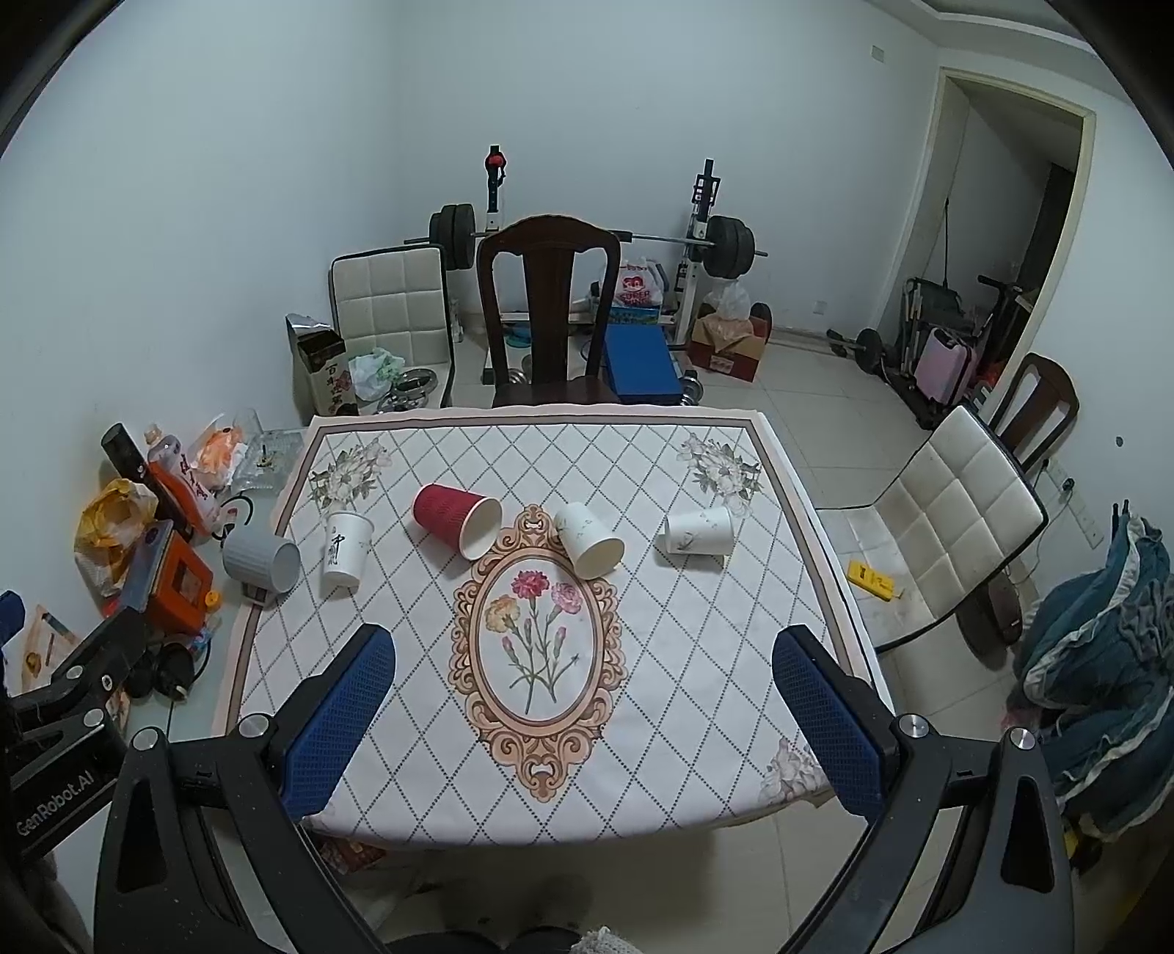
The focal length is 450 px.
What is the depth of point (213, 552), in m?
0.587
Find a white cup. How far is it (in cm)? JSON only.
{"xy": [589, 538], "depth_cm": 57.8}
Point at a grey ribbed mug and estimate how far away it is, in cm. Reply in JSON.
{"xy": [261, 562], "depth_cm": 50.5}
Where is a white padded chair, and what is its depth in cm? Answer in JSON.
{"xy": [947, 529], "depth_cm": 88.1}
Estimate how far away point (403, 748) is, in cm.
44.1
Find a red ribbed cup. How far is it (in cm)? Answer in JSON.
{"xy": [456, 518], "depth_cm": 57.4}
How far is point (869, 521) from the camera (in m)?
1.110
